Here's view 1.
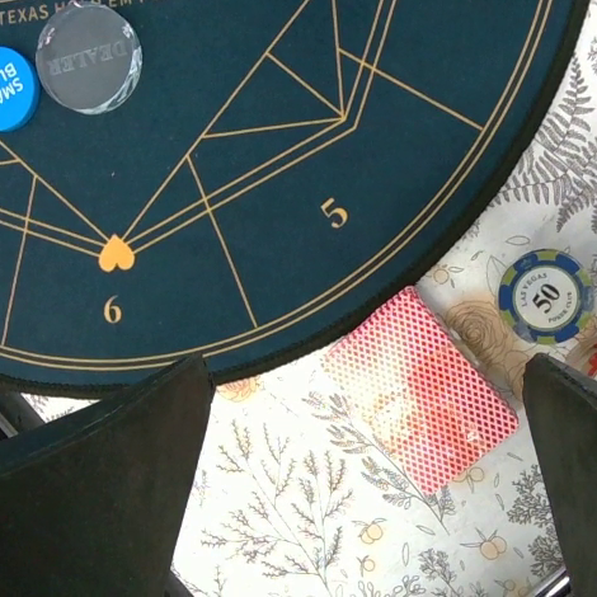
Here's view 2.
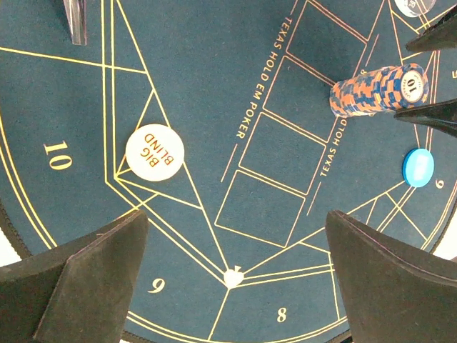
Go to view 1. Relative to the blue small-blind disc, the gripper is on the right.
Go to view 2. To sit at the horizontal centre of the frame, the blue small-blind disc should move left.
